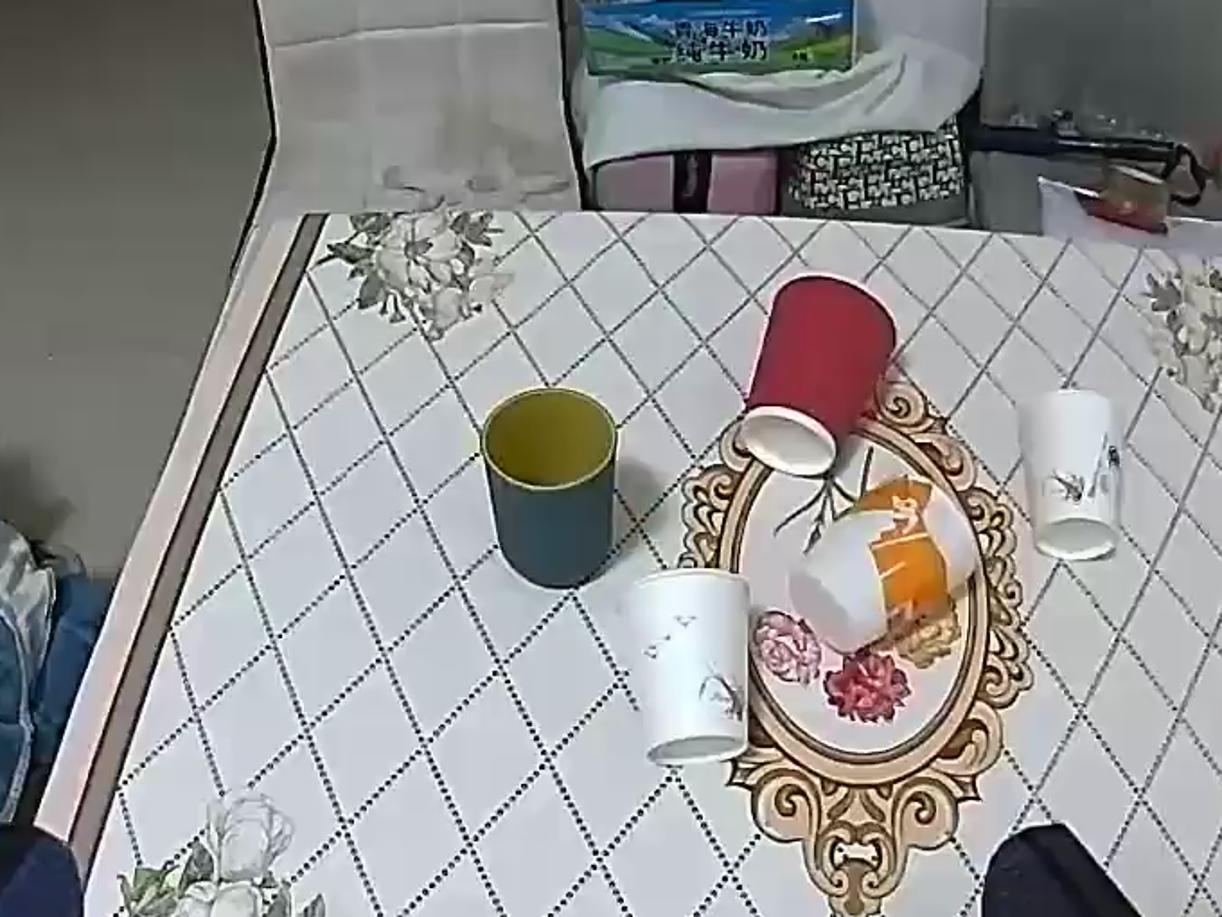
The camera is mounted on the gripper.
The vertical direction in the picture that takes the white paper cup at pixel [683, 615] to the red cup at pixel [823, 355] is up.
For the red cup at pixel [823, 355] to be centred across the width of the image, it must move to the left.
